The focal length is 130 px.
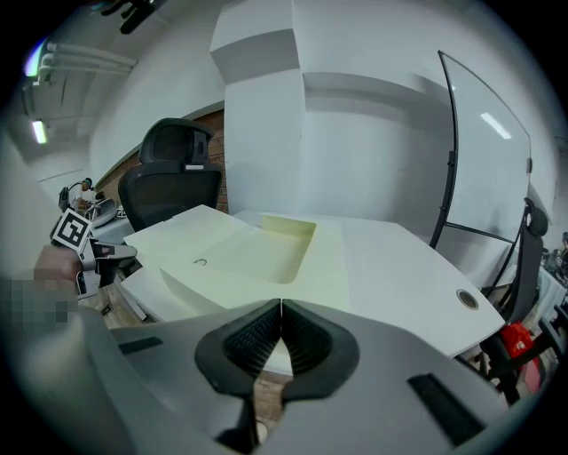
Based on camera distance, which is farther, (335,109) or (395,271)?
(335,109)

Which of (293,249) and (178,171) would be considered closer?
(293,249)

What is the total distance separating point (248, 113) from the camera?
0.511 meters

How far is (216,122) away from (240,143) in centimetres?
39.3

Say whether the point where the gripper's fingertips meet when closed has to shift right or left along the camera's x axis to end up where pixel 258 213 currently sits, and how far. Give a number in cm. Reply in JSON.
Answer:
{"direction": "left", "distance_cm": 11.6}

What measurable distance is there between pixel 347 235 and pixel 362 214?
424mm

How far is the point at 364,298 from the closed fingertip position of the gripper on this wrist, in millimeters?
166

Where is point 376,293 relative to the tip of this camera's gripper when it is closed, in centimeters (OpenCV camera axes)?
(16.4, 5.4, 8.3)

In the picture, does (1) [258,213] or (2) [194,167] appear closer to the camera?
(2) [194,167]

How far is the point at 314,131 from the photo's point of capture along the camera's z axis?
0.624 metres

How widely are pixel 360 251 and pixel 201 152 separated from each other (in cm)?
61.7

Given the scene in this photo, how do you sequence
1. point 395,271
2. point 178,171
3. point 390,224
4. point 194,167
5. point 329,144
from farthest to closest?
point 329,144
point 390,224
point 194,167
point 178,171
point 395,271

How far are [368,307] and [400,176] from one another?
0.808 m

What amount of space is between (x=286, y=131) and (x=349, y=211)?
1.802ft

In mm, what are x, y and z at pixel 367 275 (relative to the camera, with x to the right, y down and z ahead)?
(167, 89, 236)

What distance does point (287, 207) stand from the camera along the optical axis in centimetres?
65.1

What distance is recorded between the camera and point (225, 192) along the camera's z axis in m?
0.843

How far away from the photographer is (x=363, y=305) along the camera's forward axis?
0.172 meters

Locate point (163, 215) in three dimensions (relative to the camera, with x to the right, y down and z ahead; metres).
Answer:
(-0.465, -0.059, 0.410)

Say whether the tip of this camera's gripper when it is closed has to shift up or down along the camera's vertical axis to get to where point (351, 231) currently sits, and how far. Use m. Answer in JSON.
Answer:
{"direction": "up", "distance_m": 0.050}

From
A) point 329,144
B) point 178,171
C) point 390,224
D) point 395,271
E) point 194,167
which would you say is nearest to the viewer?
point 395,271

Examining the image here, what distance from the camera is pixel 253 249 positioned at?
29.4cm

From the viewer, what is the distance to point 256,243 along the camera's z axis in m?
0.317

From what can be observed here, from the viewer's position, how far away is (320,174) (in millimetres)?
706

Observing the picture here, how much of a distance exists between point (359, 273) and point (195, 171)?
2.012ft

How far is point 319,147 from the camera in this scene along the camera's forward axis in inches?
25.61

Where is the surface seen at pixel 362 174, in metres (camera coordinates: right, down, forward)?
(0.434, -0.313, 0.651)
